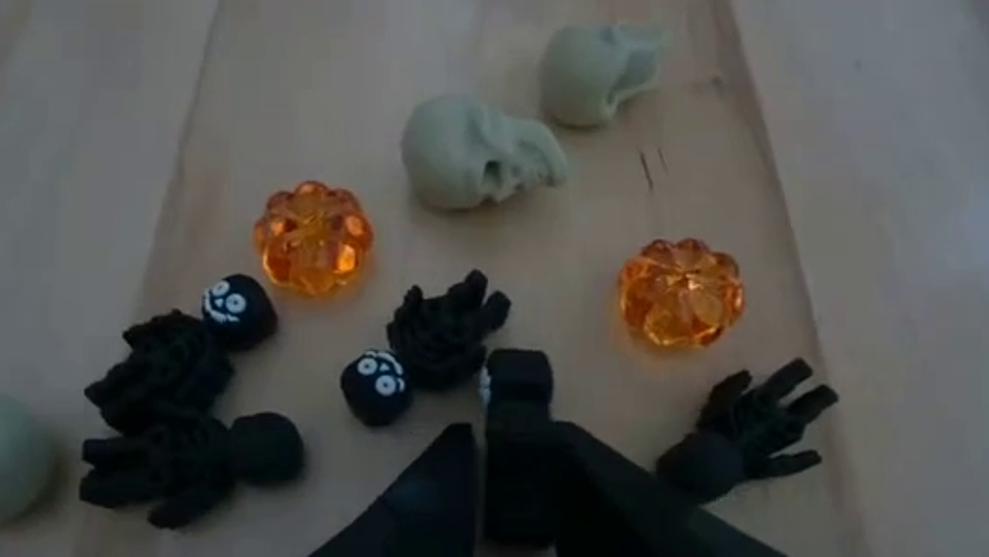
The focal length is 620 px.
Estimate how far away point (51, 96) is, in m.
0.14
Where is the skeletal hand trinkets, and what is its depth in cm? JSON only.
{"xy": [750, 430], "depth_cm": 10.7}
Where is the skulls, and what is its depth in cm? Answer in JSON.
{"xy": [477, 152], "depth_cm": 12.1}
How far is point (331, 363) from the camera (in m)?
0.12
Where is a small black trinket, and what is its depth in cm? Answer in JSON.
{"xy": [520, 440], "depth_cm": 9.9}
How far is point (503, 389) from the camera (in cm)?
10.5
